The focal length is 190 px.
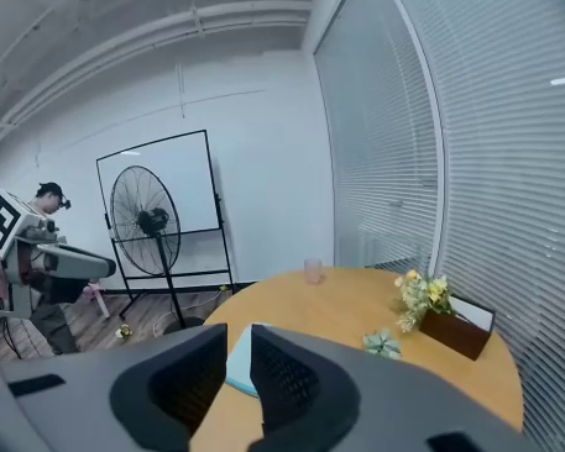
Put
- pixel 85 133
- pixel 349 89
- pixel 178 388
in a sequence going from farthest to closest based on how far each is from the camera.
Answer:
pixel 85 133, pixel 349 89, pixel 178 388

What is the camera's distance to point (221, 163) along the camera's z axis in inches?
72.80

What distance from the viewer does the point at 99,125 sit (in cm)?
147.2

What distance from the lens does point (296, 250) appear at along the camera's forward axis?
7.081ft

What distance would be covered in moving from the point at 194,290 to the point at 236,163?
1662mm

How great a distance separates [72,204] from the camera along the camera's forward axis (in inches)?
61.66

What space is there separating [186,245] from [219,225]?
0.60 metres

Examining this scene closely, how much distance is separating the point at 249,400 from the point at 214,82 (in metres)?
2.44

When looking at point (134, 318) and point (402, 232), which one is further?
point (134, 318)

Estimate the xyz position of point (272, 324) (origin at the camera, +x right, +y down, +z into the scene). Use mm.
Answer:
(-24, 329, 582)

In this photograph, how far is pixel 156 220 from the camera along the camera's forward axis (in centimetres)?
114.1

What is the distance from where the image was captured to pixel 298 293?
763 millimetres

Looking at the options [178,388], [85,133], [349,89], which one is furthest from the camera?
[85,133]

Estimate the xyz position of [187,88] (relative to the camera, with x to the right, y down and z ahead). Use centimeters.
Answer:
(-96.1, -153.4, 161.0)

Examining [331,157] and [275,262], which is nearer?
[331,157]

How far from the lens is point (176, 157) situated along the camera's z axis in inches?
58.84

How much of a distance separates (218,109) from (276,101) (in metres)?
0.61

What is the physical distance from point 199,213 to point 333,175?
1314 millimetres

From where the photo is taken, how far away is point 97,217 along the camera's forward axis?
5.534ft

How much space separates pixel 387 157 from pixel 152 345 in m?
1.25

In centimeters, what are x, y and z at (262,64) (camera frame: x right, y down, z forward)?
(-13.6, -174.6, 167.9)

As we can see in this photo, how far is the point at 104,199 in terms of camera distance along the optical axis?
4.662 ft

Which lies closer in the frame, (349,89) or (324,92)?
(349,89)
